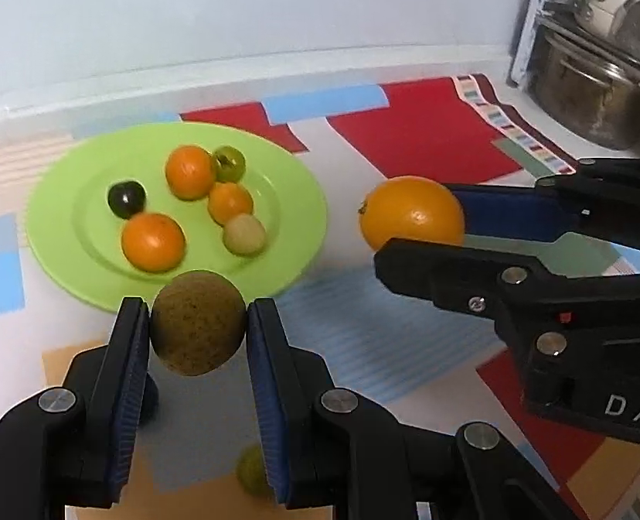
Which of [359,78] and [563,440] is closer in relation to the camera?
[563,440]

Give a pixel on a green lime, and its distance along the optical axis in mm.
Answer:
(250, 471), 201 mm

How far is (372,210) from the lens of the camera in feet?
0.507

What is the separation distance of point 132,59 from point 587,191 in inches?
14.97

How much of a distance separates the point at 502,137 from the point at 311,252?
344 mm

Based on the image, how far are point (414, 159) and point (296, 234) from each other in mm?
183

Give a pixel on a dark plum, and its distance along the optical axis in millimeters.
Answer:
[126,198], 311 millimeters

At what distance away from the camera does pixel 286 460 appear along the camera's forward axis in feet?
0.250

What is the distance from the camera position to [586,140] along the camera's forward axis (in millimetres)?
582

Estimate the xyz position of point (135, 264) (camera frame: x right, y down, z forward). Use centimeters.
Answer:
(-11.2, 0.4, 27.7)

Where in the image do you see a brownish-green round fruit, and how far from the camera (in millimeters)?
[198,321], 112 millimeters

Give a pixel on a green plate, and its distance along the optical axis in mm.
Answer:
(280, 253), 315 mm

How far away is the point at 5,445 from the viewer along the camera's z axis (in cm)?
5.9

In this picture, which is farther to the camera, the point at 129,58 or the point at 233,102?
the point at 233,102

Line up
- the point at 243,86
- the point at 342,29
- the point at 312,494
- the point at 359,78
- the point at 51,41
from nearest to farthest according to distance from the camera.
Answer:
the point at 312,494
the point at 51,41
the point at 243,86
the point at 342,29
the point at 359,78

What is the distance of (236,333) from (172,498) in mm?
135

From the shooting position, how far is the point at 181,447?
0.221 m

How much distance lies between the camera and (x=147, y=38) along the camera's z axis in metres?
0.368

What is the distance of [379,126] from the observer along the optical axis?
487 millimetres

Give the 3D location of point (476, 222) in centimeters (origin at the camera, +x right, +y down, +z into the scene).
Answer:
(5.7, -1.2, 16.5)

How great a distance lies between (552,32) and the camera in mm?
560
